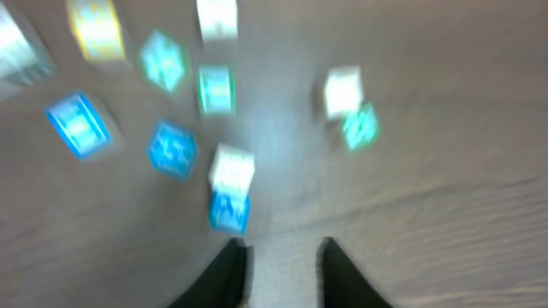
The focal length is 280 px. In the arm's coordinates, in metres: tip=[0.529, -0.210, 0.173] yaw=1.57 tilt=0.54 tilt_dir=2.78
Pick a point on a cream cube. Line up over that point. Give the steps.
Cream cube: at (343, 91)
Going straight down, the gripper lands at: (237, 200)
Offset right in the image ≈ 0.102 m
Offset up in the image ≈ 0.103 m
Image right, in the arm's axes = (cos(yaw), sin(yaw)) = (cos(1.57), sin(1.57)) = (0.001, 1.000)
Image up, in the arm's axes = (-sin(yaw), cos(yaw)) = (-1.000, 0.001)
Move = offset right × image right + offset up × image up = 0.102 × (0.001, 1.000) + 0.103 × (-1.000, 0.001) = (-0.103, 0.102) m
Goal = tip + move = (0.529, -0.210) + (-0.103, 0.102) = (0.426, -0.108) m
Length of the move = √((-0.103)² + 0.102²) = 0.145 m
Already lined up (within 0.02 m)? 0.145 ≥ 0.02, so no
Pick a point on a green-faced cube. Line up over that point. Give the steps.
Green-faced cube: at (360, 125)
Going straight down, the gripper lands at: (237, 200)
Offset right in the image ≈ 0.118 m
Offset up in the image ≈ 0.070 m
Image right, in the arm's axes = (cos(yaw), sin(yaw)) = (cos(1.57), sin(1.57)) = (0.001, 1.000)
Image up, in the arm's axes = (-sin(yaw), cos(yaw)) = (-1.000, 0.001)
Move = offset right × image right + offset up × image up = 0.118 × (0.001, 1.000) + 0.070 × (-1.000, 0.001) = (-0.070, 0.118) m
Goal = tip + move = (0.529, -0.210) + (-0.070, 0.118) = (0.459, -0.092) m
Length of the move = √((-0.070)² + 0.118²) = 0.137 m
Already lined up (within 0.02 m)? 0.137 ≥ 0.02, so no
